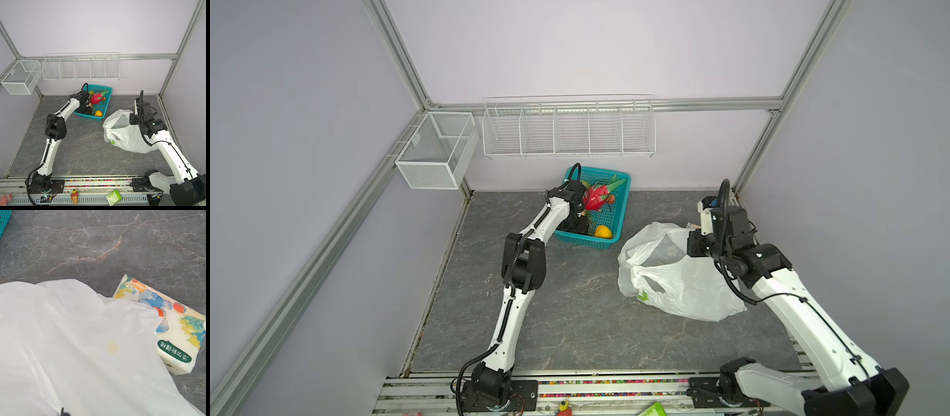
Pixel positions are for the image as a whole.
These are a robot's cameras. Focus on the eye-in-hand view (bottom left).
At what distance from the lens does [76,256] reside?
1.336 feet

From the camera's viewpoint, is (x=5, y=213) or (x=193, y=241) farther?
(x=193, y=241)

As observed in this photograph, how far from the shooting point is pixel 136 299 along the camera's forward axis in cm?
32.1

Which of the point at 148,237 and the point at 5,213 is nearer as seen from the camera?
the point at 5,213

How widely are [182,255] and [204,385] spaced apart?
0.228 m

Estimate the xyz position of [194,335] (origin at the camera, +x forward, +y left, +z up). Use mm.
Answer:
(314, -122, -29)

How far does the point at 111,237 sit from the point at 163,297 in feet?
0.593

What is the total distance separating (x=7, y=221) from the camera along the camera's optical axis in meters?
0.406

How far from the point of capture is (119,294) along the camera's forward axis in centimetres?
32.3

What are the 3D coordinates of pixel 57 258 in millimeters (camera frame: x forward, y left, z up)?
(399, 96, 105)

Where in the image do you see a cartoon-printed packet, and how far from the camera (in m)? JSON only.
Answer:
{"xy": [175, 331], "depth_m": 0.311}

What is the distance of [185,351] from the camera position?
30.5 centimetres

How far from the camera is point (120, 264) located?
1.354 feet

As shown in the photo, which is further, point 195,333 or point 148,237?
point 148,237

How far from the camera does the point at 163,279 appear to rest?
1.352 ft

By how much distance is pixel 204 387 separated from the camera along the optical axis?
0.352 metres

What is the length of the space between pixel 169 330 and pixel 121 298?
0.079m

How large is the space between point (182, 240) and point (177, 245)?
0.053 feet
